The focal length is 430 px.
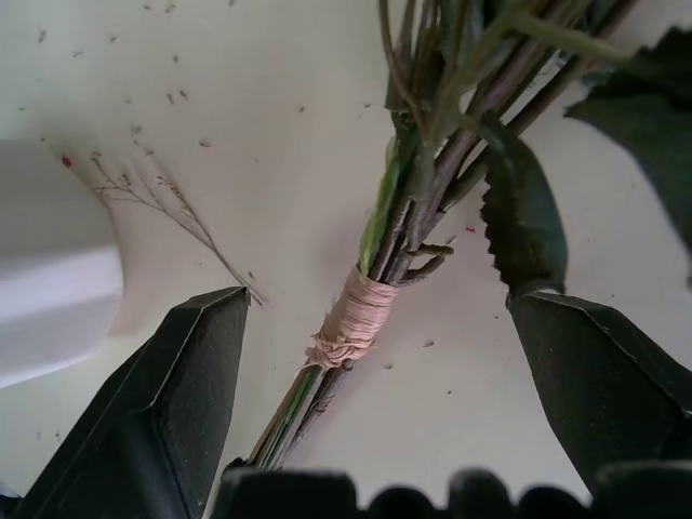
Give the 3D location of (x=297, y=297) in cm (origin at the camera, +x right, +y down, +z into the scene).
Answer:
(-1.4, 1.2, 13.3)

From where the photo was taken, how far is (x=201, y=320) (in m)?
0.08

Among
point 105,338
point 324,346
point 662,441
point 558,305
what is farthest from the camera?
point 105,338

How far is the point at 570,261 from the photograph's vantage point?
10.0cm

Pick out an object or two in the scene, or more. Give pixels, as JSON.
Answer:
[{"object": "tan tie", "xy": [355, 320]}]

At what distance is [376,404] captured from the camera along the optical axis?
0.13 m

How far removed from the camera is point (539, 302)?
0.09 metres

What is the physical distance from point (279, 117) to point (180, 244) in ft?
0.18

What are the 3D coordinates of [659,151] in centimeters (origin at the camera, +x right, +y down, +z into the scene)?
(7.0, -2.3, 9.3)

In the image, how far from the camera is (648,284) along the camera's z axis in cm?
9.9

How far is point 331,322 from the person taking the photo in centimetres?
11.3

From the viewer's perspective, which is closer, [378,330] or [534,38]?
[534,38]

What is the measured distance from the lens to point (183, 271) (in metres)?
0.15

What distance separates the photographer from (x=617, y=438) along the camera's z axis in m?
0.07

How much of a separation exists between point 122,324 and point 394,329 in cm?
10.3

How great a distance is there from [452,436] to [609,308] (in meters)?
0.06

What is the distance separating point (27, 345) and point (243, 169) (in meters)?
0.08

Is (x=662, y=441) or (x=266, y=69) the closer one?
(x=662, y=441)
